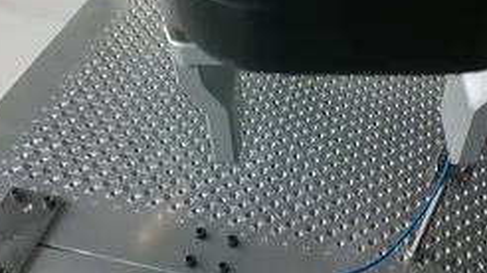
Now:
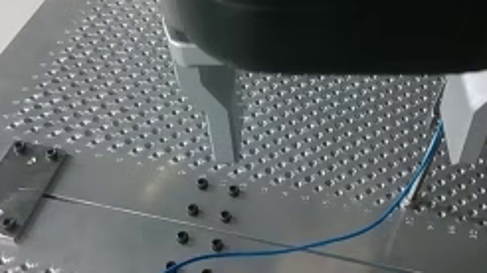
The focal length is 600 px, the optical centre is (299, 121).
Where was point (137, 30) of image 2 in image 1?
[140, 75]
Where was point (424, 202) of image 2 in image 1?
[428, 255]
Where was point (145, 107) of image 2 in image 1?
[145, 153]
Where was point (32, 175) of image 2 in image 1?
[28, 222]
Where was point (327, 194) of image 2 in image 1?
[329, 245]
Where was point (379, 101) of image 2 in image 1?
[382, 149]
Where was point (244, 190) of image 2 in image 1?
[243, 240]
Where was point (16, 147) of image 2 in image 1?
[13, 193]
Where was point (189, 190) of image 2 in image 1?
[186, 240]
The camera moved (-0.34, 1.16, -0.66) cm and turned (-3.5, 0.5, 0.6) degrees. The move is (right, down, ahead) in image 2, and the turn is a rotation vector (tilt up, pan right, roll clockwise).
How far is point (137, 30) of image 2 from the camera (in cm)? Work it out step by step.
In image 1: (140, 75)
Lens distortion: small
Without the rotation = (140, 75) rotated by (3.5, -0.5, -0.6) degrees = (133, 39)
Shift in y = 39 - 30 = 9 px, too small to triangulate
Estimated depth ~ 70.7 cm
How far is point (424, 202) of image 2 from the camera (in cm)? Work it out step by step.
In image 1: (428, 255)
Lens distortion: small
Without the rotation = (428, 255) rotated by (3.5, -0.5, -0.6) degrees = (422, 215)
Shift in y = 215 - 202 = 13 px
Pixels from centre = 215 - 121 = 94 px
Depth = (focal length * move down - pixels from centre * move ahead) / shift = (600 * 1.16 - 94 * (-0.66)) / 13 = (696 - (-62.04)) / 13 = 758.04 / 13 = 58.3 cm
